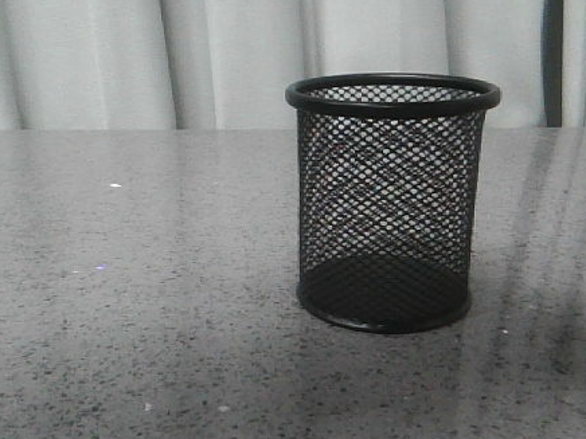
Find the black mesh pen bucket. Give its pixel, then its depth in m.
(390, 171), 0.253 m
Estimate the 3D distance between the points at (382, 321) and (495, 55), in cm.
50.8
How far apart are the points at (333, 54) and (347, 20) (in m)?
0.034
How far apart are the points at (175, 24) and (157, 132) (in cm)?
11.5
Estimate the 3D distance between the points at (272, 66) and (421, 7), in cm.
15.2
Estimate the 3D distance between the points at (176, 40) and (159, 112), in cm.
8.3
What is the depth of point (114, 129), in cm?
67.2
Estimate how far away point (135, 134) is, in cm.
67.2
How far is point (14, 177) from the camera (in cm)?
69.4
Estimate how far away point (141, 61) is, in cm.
64.4
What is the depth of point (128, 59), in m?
0.642
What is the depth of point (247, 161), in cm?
68.6
